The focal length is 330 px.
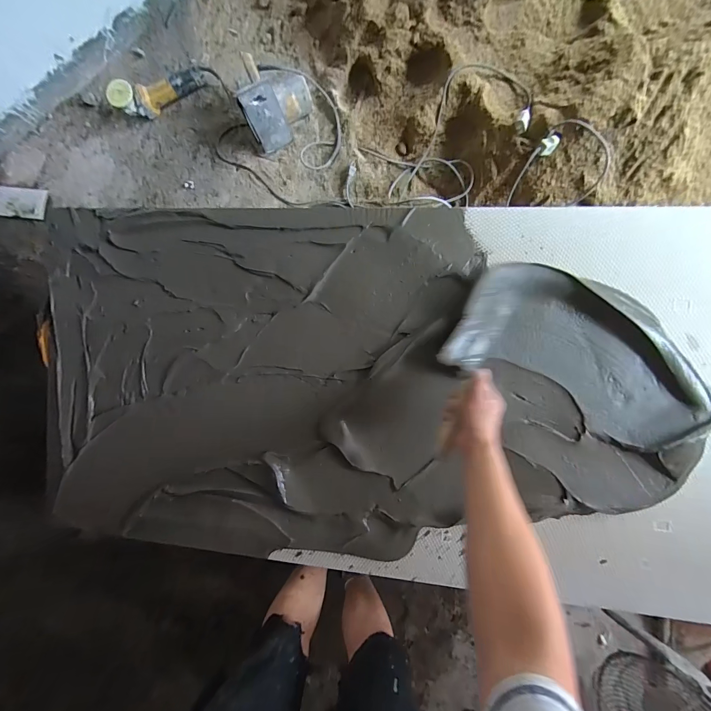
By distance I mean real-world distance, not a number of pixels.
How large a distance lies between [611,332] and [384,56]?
907 millimetres

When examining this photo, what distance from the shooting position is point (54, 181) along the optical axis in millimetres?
1103

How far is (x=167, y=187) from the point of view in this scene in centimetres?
107.2

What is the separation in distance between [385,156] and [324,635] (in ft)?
4.842

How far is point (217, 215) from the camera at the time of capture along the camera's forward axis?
68.7 cm

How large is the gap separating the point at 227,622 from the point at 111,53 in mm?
1925

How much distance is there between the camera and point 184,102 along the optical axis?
41.46 inches

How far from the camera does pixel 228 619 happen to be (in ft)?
3.870

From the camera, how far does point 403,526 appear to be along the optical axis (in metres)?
0.655

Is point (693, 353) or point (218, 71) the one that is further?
point (218, 71)

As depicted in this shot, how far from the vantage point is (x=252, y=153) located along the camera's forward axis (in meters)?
1.040

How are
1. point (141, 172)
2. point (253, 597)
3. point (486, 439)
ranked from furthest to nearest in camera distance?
point (253, 597)
point (141, 172)
point (486, 439)

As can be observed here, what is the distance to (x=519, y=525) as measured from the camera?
39.2 centimetres

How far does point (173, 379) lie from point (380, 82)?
0.958m

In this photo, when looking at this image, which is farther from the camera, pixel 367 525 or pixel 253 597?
pixel 253 597

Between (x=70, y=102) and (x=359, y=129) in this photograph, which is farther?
(x=70, y=102)

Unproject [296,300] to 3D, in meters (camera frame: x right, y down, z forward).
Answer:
(-0.120, -0.111, 0.677)

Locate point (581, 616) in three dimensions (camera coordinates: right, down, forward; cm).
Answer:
(66.5, 76.5, 97.6)

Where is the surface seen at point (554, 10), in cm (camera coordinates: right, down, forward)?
(50.0, -86.9, 83.7)

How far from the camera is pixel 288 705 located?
50.7 centimetres

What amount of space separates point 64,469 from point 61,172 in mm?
994

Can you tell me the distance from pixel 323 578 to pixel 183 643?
76.2cm

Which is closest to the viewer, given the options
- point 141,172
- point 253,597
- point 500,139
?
point 500,139
